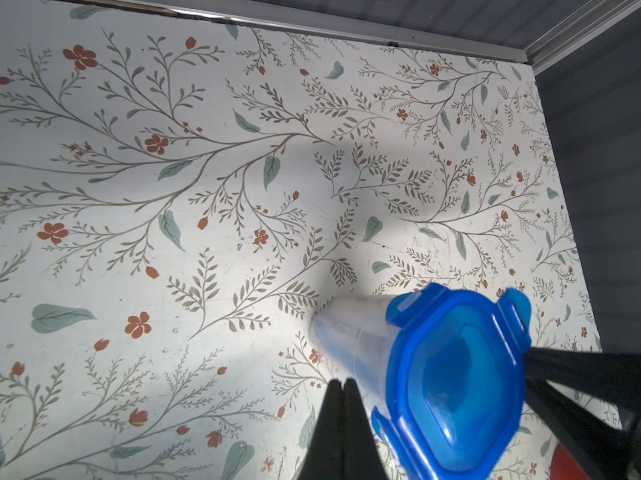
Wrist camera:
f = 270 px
The distance from the camera to the point at (x=95, y=310) comes out to 0.199 m.
In camera coordinates, the point at (x=507, y=167) has a depth of 0.378 m.
Seen from the camera, the point at (x=491, y=245) lies at a depth of 0.346 m.
Measured from the camera, the point at (x=601, y=103) is 0.406 m away.
Depth-wise, the point at (x=534, y=104) exceeds the point at (x=318, y=315) by 0.175 m.
The camera sees the point at (x=543, y=273) at a depth of 0.379 m.
The actual distance between the point at (x=491, y=245) and the point at (x=543, y=273) is close to 0.116 m.
